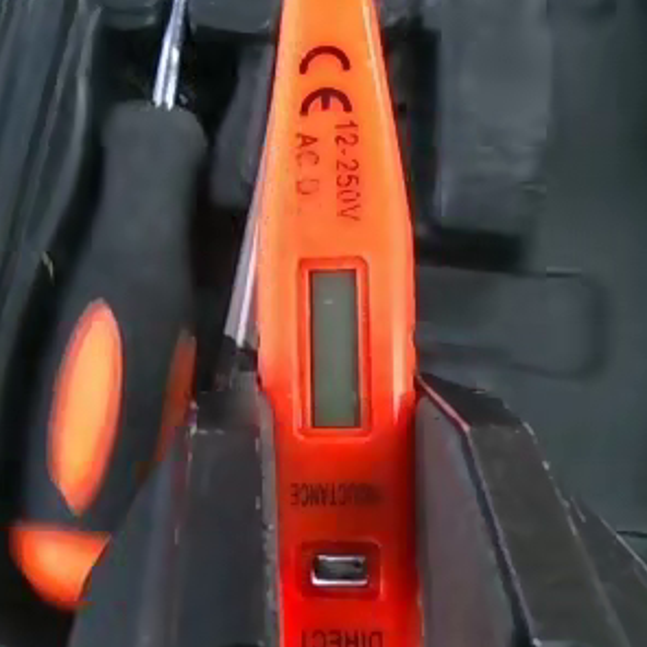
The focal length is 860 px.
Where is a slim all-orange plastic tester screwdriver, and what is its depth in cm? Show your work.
Pixel: (326, 250)
Edge pixels: (253, 305), (413, 301)
Span in pixels = √((413 − 253)² + (305 − 301)²) = 160 px
Physical span ≈ 1.8 cm
Depth = focal length × physical span / span in pixels = 860 × 1.8 / 160 = 9.7 cm
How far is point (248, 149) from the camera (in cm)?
14.4
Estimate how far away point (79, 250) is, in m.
0.137
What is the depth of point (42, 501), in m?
0.122
